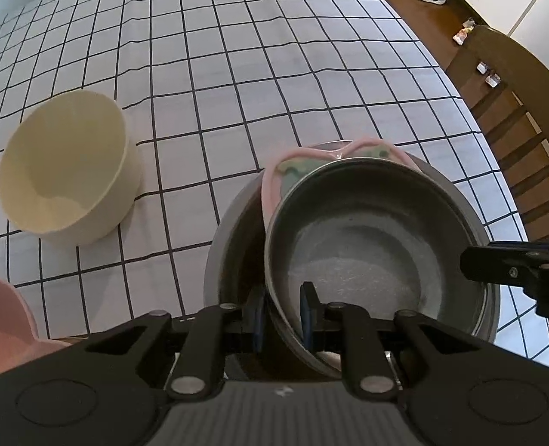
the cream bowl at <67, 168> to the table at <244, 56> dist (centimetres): 19.6
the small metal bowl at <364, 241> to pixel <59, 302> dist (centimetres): 22.2
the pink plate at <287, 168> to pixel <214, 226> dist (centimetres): 8.5
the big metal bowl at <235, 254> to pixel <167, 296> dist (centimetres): 7.9
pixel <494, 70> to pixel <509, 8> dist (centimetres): 157.1
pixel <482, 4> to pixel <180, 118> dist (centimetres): 213.2
